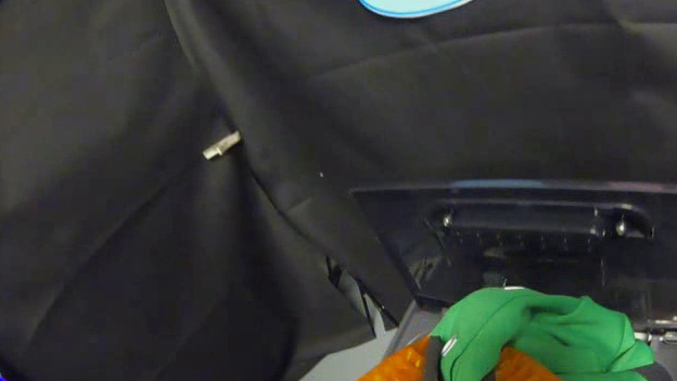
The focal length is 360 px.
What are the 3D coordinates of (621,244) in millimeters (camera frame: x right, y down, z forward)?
(220, 51, 214)

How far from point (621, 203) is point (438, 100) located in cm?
47.6

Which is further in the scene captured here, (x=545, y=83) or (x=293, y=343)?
(x=293, y=343)

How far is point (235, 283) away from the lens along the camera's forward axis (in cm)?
95.9

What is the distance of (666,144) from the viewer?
0.41m

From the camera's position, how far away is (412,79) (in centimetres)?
63.0

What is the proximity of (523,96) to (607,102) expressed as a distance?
14.7 centimetres

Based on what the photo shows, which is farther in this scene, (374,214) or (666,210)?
(374,214)

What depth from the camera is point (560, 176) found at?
1.891 ft

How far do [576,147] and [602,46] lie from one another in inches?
8.69

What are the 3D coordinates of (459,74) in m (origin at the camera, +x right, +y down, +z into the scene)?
(0.200, -0.238, 0.571)

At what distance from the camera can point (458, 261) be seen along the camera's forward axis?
0.35 metres

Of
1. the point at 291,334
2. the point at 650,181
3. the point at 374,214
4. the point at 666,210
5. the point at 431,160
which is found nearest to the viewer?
the point at 666,210

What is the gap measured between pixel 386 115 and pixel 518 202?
49.5 cm

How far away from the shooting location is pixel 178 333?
79.0 centimetres

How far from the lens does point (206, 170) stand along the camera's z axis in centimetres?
89.6

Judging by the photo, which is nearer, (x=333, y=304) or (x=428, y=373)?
(x=428, y=373)

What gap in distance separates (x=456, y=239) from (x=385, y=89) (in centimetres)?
45.3

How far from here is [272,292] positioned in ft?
3.48

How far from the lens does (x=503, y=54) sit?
0.50 meters

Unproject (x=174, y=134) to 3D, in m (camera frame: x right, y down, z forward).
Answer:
(-0.428, -0.157, 0.824)

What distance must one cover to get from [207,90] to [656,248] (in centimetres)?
97.8

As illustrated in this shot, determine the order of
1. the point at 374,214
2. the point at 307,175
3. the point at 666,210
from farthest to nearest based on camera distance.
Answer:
the point at 307,175, the point at 374,214, the point at 666,210
